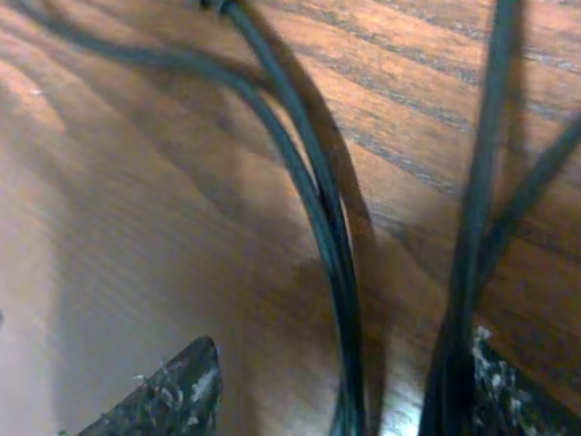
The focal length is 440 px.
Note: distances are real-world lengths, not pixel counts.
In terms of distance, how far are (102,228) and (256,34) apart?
8.3 centimetres

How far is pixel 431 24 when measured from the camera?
10.0 cm

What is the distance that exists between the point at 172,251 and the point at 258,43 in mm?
66

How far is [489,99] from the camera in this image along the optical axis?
0.093m

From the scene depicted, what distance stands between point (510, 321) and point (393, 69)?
64 mm

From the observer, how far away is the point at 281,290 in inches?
4.61

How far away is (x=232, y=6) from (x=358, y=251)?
80 millimetres

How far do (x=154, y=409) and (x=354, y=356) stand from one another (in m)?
0.050

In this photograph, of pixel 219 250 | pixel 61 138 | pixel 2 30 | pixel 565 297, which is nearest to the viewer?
pixel 565 297

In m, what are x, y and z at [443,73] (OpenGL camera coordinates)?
(0.035, 0.033, -0.098)

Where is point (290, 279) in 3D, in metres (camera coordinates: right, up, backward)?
(0.000, -0.016, -0.116)

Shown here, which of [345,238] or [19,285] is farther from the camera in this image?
[19,285]

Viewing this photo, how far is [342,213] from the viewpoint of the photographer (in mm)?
109

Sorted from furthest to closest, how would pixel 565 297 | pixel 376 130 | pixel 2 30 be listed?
pixel 2 30
pixel 376 130
pixel 565 297

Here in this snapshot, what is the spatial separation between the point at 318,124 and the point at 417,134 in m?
0.026

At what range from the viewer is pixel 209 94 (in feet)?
0.431

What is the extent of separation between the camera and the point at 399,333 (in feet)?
0.331

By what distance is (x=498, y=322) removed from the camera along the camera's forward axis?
0.090 meters

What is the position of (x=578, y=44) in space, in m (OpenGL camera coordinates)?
(0.059, 0.036, -0.085)

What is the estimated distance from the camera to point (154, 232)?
14.0cm

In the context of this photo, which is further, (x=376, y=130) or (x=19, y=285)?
(x=19, y=285)

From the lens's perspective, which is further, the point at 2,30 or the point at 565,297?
the point at 2,30

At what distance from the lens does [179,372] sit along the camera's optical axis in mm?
84
